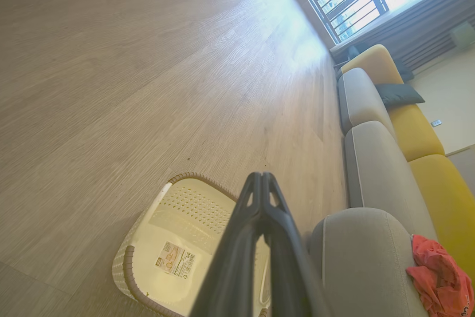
depth of the red clothing:
0.540 m
the paper label camera range:
0.474 m
longest extent of the paper label:
0.080 m
